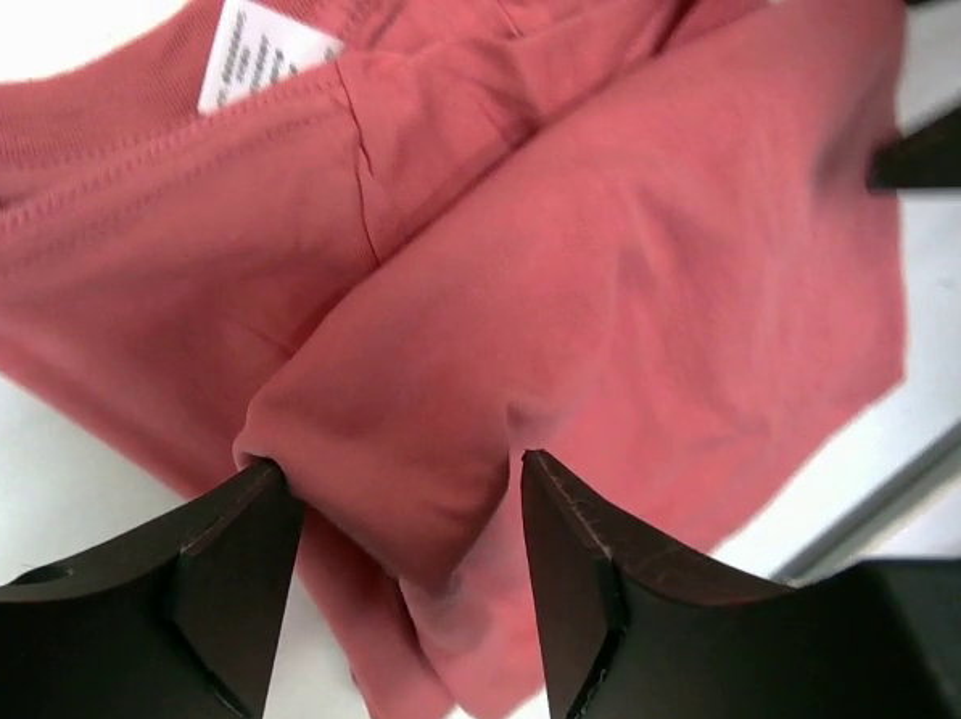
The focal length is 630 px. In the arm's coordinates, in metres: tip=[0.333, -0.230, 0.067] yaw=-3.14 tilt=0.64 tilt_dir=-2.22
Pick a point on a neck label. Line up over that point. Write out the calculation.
Neck label: pixel (261, 53)
Going straight down, the gripper lands at: (411, 463)
Error right in the picture ≈ -0.019 m
Error up in the picture ≈ 0.089 m
Picture right, in the arm's axes = (cos(yaw), sin(yaw)) = (cos(-3.14), sin(-3.14)) = (-1.000, -0.002)
Picture up, in the arm's axes = (-sin(yaw), cos(yaw)) = (0.002, -1.000)
Move = error right × picture right + error up × picture up = -0.019 × (-1.000, -0.002) + 0.089 × (0.002, -1.000) = (0.019, -0.089) m
Target = tip + move = (0.333, -0.230) + (0.019, -0.089) = (0.352, -0.319) m
Length of the move = √(0.019² + (-0.089)²) = 0.091 m
Lined up already (within 0.02 m)? 0.091 ≥ 0.02, so no
